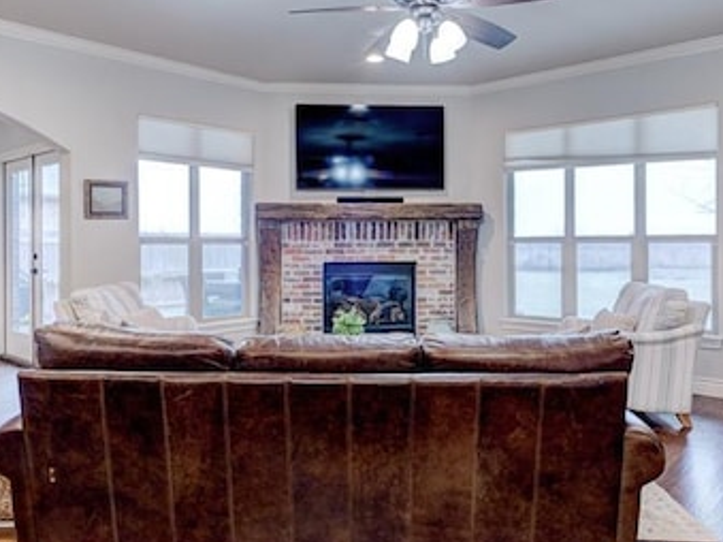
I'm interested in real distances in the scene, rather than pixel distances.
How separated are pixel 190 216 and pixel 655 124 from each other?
4110mm

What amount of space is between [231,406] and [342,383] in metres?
0.39

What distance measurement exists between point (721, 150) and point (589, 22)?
1.49m

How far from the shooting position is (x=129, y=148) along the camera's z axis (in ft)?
17.7

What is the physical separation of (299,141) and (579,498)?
15.2 ft

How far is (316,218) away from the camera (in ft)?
20.1

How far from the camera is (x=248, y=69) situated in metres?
5.77

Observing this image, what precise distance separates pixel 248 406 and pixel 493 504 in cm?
91

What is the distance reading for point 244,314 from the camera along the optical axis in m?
6.40

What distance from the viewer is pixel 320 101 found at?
6.30 meters

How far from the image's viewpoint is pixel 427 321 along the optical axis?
20.7 feet

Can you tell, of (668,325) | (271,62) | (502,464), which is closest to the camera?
(502,464)

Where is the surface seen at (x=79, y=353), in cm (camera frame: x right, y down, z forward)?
(-100, 29, 234)

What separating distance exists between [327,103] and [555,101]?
213 cm

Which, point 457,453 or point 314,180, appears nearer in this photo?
point 457,453

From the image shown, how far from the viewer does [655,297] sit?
4.29m

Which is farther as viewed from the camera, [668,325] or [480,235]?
[480,235]

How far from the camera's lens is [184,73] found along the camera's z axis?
18.8 ft

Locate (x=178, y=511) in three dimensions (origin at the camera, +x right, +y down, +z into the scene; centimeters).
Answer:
(-65, 84, 235)

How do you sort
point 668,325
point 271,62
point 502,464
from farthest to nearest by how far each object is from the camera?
point 271,62, point 668,325, point 502,464

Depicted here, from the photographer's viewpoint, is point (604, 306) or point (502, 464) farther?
point (604, 306)

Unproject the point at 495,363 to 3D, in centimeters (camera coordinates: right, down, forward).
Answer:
(46, 32, 228)

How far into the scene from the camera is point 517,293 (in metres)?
6.28
